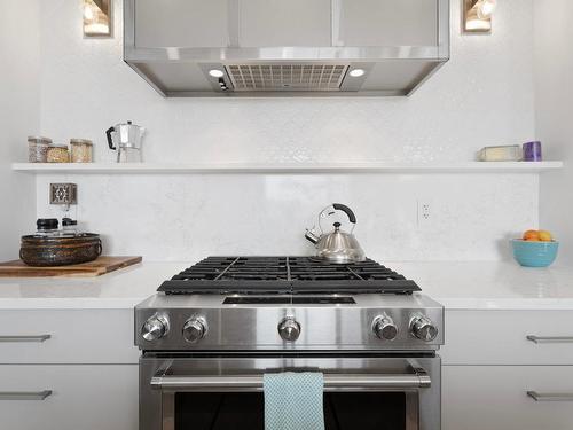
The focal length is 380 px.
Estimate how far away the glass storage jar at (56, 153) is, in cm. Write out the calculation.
Edges: (46, 153), (69, 153)
Actual size ≈ 10.8 cm
Apparent size = 69 - 46 = 23 px
Depth = focal length * actual size / apparent size = 380 * 10.8 / 23 = 178.4 cm
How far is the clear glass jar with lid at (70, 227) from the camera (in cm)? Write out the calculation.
Edges: (70, 217), (70, 235)
Actual size ≈ 7.6 cm
Apparent size = 235 - 217 = 18 px
Depth = focal length * actual size / apparent size = 380 * 7.6 / 18 = 160.4 cm
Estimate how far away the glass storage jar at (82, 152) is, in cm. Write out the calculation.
Edges: (81, 138), (81, 162)
Actual size ≈ 11.2 cm
Apparent size = 162 - 138 = 24 px
Depth = focal length * actual size / apparent size = 380 * 11.2 / 24 = 177.3 cm
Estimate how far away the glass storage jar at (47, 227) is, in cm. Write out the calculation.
Edges: (36, 227), (59, 227)
Actual size ≈ 9.1 cm
Apparent size = 59 - 36 = 23 px
Depth = focal length * actual size / apparent size = 380 * 9.1 / 23 = 150.3 cm
